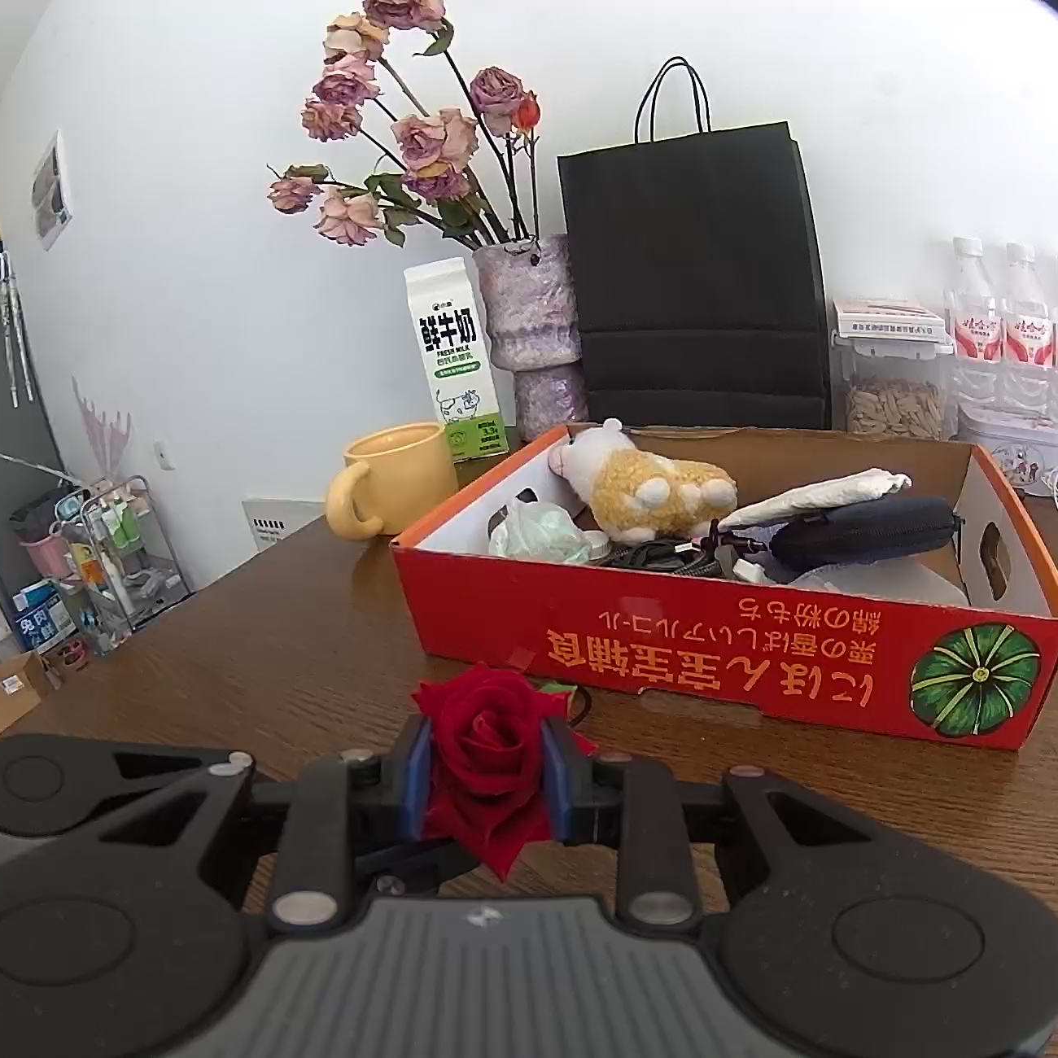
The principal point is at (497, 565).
Can you work out the 3D position of the red rose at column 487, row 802 relative to the camera? Please use x right, y down, z forward and give the numbers in cm.
=> 0.0, 4.7, 12.7
position of the dark pouch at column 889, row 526 wrt camera, x right, y down, z forward, units cm?
=> 18.2, -2.8, 22.9
Where would the plush toy be in the camera's coordinate system (x right, y down, z forward)? Give x, y, z in cm.
=> 9.5, -5.6, 36.5
